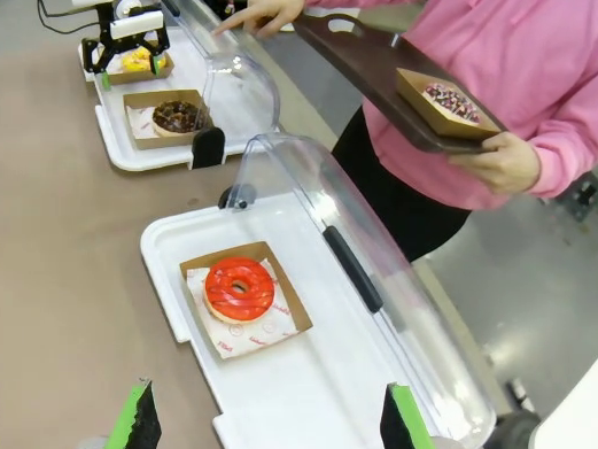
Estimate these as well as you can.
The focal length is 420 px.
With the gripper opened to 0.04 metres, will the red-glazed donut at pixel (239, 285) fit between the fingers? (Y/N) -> N
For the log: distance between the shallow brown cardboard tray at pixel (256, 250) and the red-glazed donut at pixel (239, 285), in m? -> My estimate is 0.066 metres.
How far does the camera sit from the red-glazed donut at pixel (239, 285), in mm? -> Depth: 531 millimetres.
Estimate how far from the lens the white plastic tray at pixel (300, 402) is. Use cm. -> Its depth is about 49.4 centimetres.
